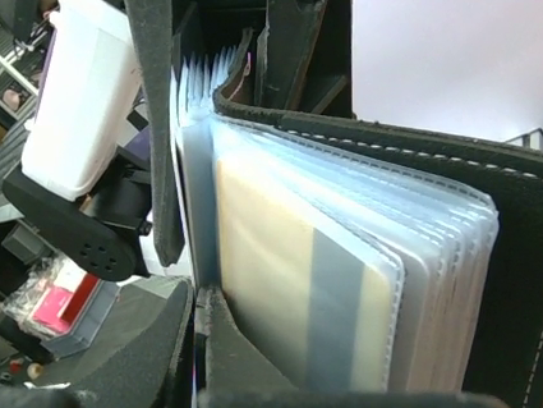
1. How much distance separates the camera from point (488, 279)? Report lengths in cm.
9.9
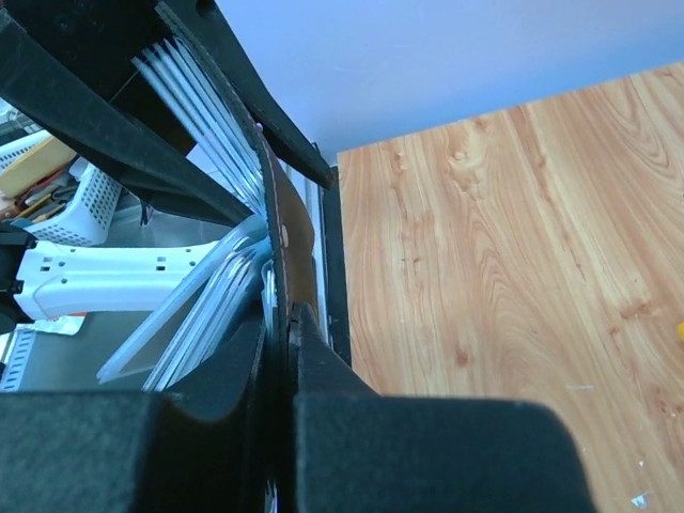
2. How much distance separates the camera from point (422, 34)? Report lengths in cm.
58.8
